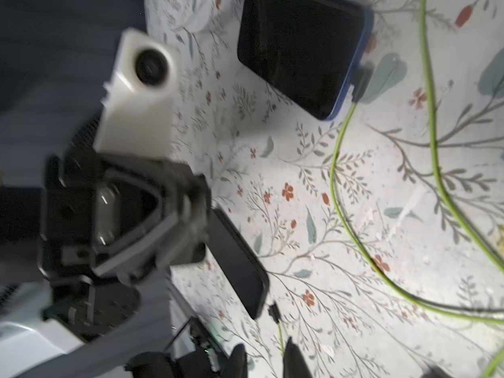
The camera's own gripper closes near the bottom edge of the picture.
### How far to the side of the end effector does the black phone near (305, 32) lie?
Approximately 3cm right.

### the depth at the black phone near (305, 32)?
That's 21cm.

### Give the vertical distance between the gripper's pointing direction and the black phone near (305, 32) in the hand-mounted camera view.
11cm up relative to the gripper axis.

